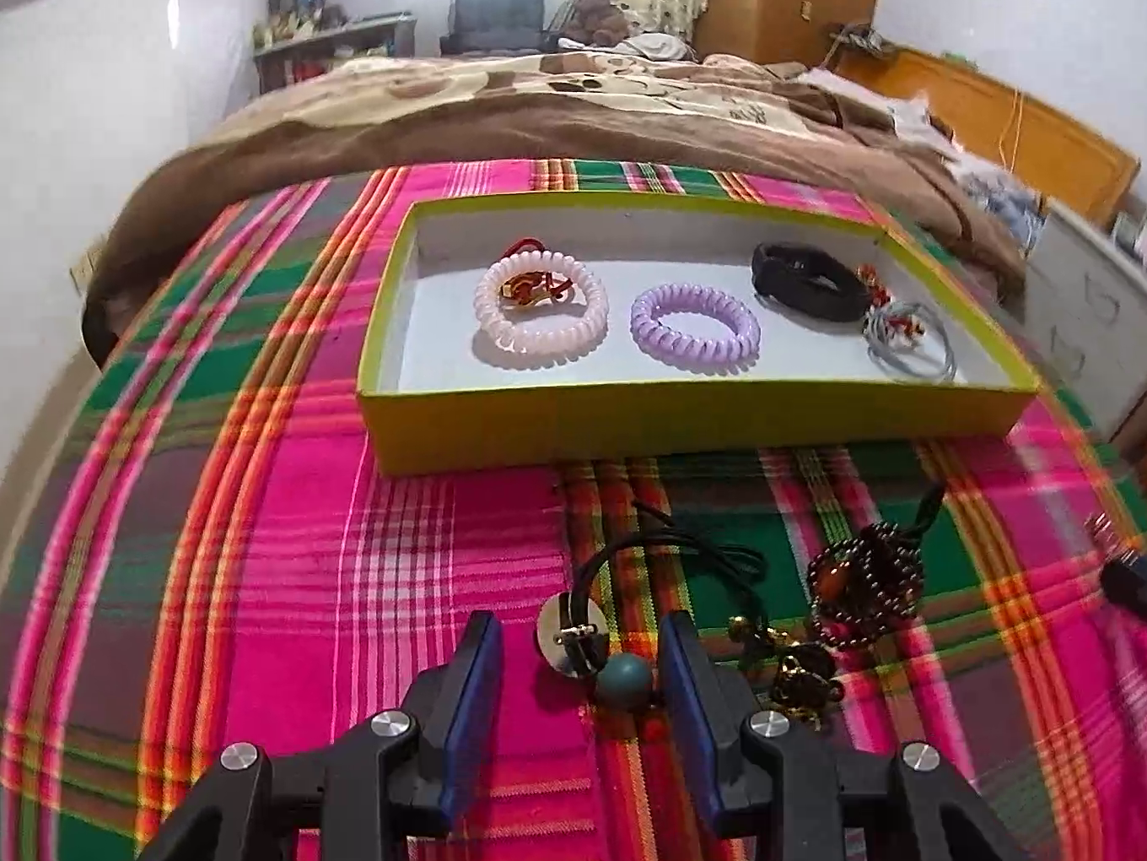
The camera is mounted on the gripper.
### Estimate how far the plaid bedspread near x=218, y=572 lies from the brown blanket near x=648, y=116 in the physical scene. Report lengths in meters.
distance from the brown blanket near x=648, y=116 to the plaid bedspread near x=218, y=572 is roughly 0.907 m

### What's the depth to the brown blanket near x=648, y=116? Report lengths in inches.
The camera sees the brown blanket near x=648, y=116 at a depth of 27.9 in.

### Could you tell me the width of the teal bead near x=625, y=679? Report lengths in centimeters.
The real-world width of the teal bead near x=625, y=679 is close to 1.3 cm.

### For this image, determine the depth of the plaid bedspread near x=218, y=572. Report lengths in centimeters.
The estimated depth of the plaid bedspread near x=218, y=572 from the camera is 12.7 cm.

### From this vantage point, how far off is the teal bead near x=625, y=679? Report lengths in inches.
In this image, the depth of the teal bead near x=625, y=679 is roughly 4.4 in.

